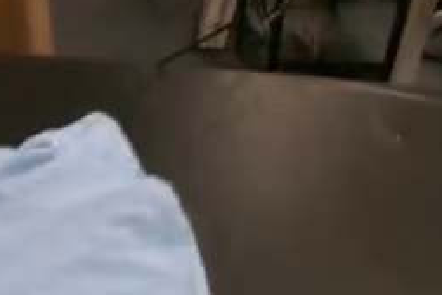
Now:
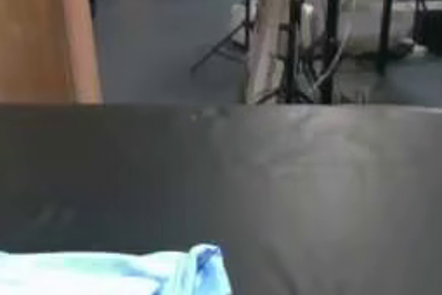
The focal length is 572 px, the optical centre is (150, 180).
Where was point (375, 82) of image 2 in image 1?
[325, 20]
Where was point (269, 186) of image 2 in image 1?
[194, 157]
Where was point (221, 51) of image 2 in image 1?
out of view
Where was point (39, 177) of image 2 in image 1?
out of view
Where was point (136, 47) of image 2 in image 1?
out of view
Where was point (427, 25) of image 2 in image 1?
out of view
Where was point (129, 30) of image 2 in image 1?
out of view
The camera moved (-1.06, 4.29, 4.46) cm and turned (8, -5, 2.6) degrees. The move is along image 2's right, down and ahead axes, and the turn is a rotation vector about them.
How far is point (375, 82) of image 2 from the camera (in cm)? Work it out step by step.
Same point in image 1: (325, 20)
Lens distortion: small
Corrected for the turn = (325, 20) rotated by (-8, 5, -2.6) degrees = (369, 91)
Shift in y = 91 - 82 = 9 px, too small to triangulate
Estimated depth ~ 302.3 cm
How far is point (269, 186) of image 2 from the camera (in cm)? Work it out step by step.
Same point in image 1: (194, 157)
Lens distortion: small
Corrected for the turn = (194, 157) rotated by (-8, 5, -2.6) degrees = (246, 234)
Shift in y = 234 - 186 = 48 px
Pixels from centre = 234 - 180 = 54 px
Depth = (focal length * move down - pixels from centre * move ahead) / shift = (572 * 4.29 - 54 * 4.46) / 48 = (2453.88 - 240.84) / 48 = 2213.04 / 48 = 46.1 cm
